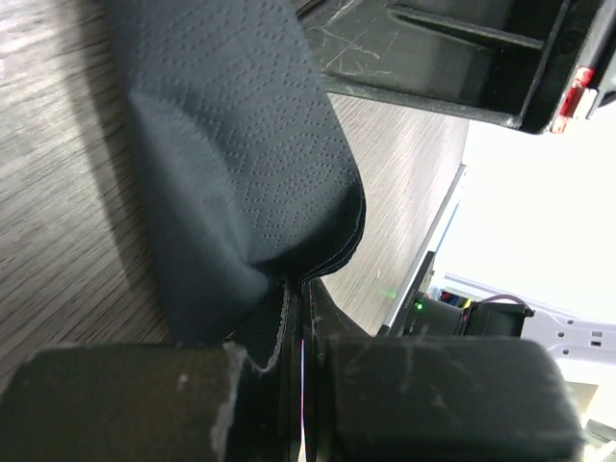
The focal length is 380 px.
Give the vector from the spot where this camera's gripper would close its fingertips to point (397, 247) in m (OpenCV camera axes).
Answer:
(0.087, -0.004, 0.211)

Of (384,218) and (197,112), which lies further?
(384,218)

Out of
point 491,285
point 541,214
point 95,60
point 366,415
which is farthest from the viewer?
point 491,285

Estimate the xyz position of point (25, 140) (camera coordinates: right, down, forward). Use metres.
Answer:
(-0.052, -0.017, 0.068)

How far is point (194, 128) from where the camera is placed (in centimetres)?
9.2

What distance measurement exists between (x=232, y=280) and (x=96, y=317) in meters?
0.04

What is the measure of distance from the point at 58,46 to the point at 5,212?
0.03m

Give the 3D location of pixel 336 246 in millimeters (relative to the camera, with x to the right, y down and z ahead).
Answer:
(9, 5, 130)

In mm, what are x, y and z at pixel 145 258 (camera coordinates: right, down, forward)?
(-44, 7, 100)

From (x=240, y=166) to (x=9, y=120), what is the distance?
0.170ft

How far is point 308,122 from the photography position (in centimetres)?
10.4

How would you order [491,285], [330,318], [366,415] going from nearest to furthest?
[366,415], [330,318], [491,285]

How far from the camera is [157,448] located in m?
0.03

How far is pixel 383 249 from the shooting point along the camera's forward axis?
0.32m

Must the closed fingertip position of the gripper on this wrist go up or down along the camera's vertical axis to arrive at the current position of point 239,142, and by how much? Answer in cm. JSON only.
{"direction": "up", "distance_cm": 4.2}

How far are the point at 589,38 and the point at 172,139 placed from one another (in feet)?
0.38

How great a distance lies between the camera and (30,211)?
7.2cm

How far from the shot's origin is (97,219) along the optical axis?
8.5 cm

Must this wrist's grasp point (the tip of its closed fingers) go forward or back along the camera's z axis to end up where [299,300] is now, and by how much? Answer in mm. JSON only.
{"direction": "back", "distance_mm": 38}

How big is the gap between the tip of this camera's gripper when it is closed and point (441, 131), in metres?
0.31

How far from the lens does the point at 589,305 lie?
0.72 metres

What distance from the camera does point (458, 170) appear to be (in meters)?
0.64

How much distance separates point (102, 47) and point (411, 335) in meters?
0.46

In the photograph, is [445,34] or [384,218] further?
[384,218]

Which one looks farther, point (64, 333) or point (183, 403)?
point (64, 333)

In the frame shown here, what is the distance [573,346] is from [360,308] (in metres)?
0.24

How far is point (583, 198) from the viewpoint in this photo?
60.3 centimetres
